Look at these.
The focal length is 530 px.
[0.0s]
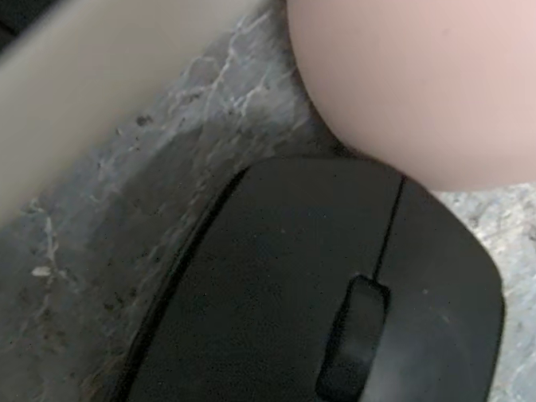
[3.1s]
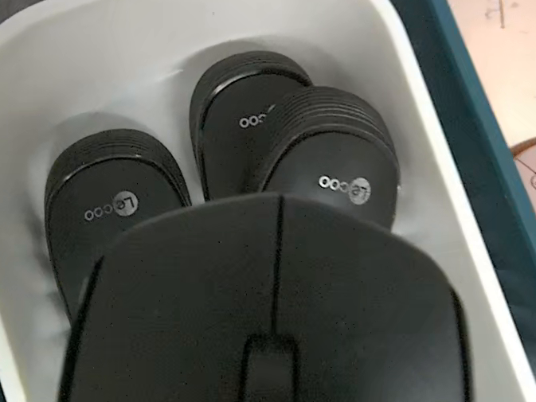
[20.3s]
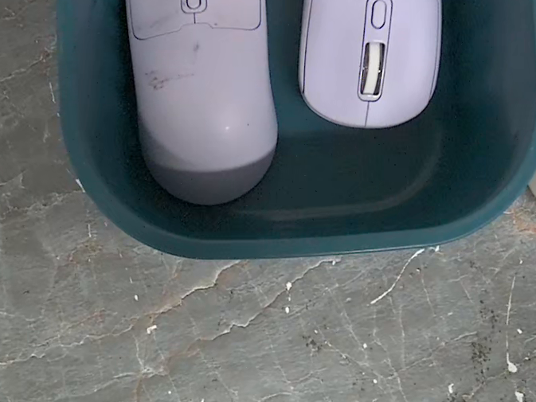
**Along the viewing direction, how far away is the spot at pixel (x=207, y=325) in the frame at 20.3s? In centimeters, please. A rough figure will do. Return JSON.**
{"answer_cm": 23}

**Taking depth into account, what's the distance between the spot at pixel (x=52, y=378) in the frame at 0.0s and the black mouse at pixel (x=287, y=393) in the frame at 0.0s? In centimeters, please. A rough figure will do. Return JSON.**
{"answer_cm": 5}

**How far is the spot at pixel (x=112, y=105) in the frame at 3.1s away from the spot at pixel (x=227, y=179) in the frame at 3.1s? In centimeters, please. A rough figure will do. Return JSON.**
{"answer_cm": 6}

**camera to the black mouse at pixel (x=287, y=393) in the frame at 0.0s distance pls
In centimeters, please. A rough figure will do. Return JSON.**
{"answer_cm": 8}

